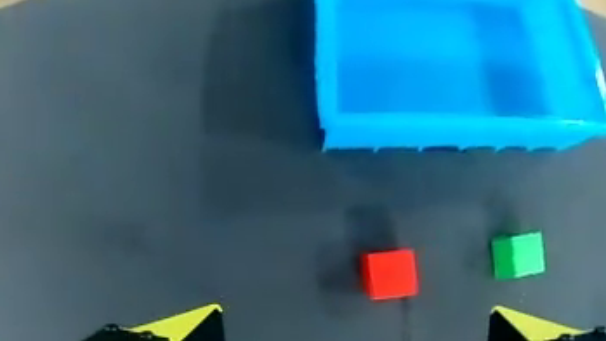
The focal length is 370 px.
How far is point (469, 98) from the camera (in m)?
0.29
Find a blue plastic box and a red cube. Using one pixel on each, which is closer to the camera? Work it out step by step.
Blue plastic box: pixel (455, 40), depth ≈ 29.8 cm
Red cube: pixel (391, 275), depth ≈ 22.2 cm
Depths: 22.2 < 29.8
Closer: red cube
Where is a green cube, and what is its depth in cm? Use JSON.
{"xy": [518, 253], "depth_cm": 24.0}
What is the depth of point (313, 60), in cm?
27.8
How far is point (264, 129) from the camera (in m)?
0.26
